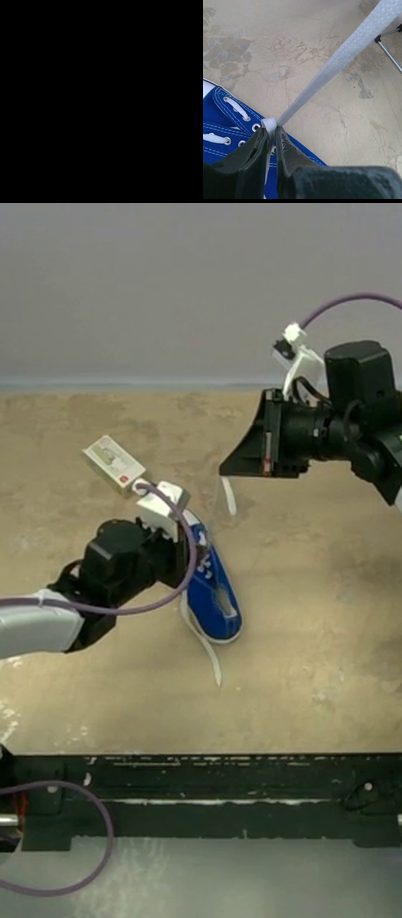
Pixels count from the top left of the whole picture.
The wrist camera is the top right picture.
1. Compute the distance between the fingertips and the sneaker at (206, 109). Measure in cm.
8.9 cm
